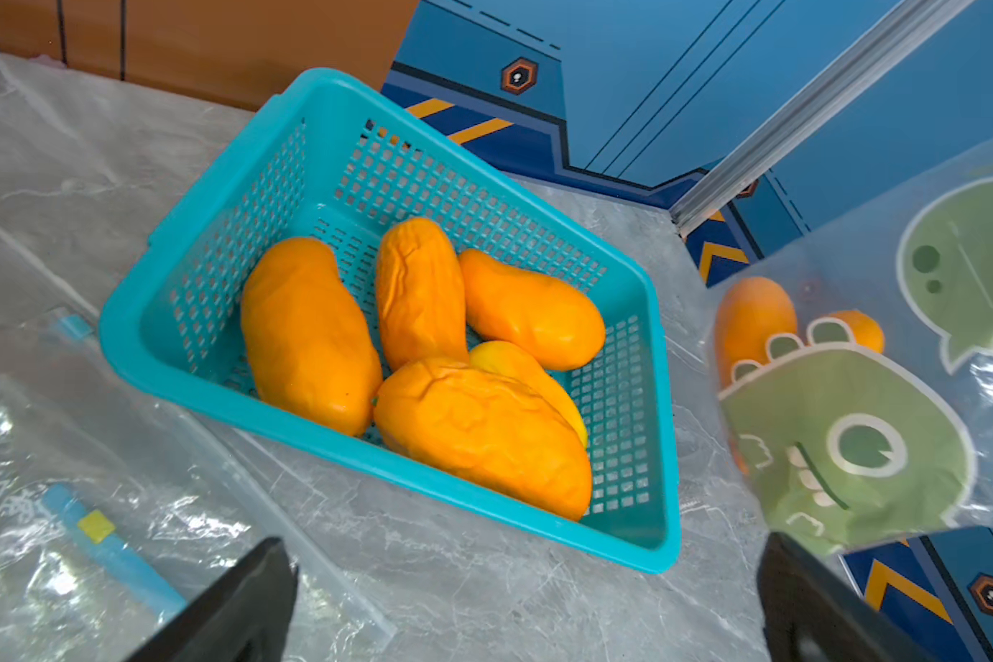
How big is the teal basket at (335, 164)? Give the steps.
Actual size ≈ 35.5 cm
Opposite edges: (176, 206), (669, 398)
Size in the image = √((669 - 176)² + (398 - 206)²) = 529 px
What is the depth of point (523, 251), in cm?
45.9
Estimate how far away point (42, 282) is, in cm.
28.7
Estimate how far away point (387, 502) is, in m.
0.336
